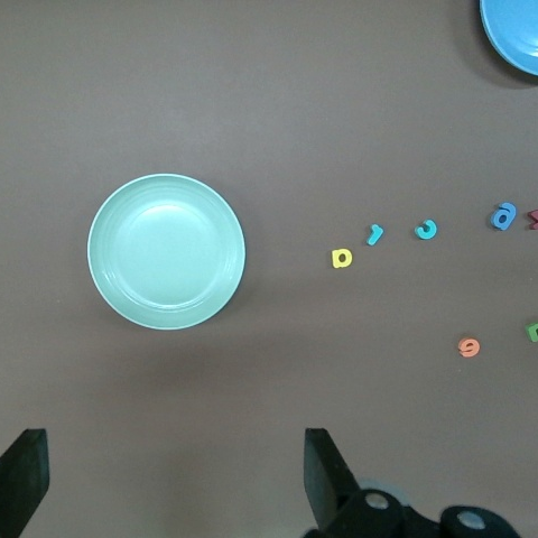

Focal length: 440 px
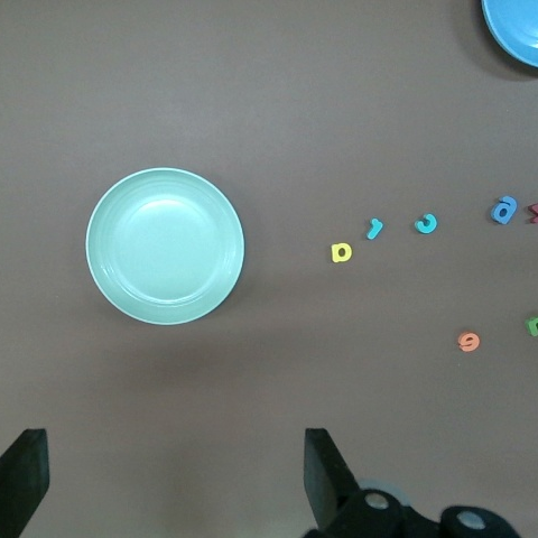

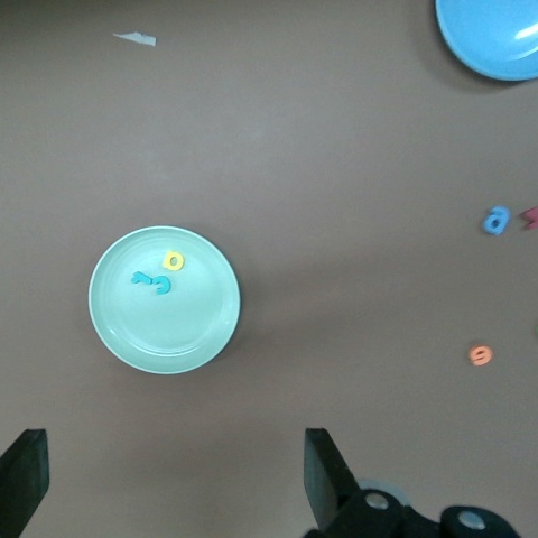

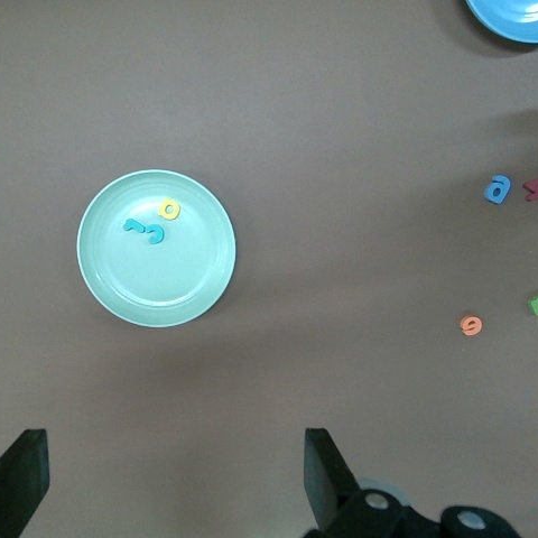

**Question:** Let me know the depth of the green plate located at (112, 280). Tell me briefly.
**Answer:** Estimated at 56.6 cm.

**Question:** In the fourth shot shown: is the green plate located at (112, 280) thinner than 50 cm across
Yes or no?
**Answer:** yes

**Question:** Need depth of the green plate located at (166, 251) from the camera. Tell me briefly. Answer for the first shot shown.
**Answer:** About 56.4 cm.

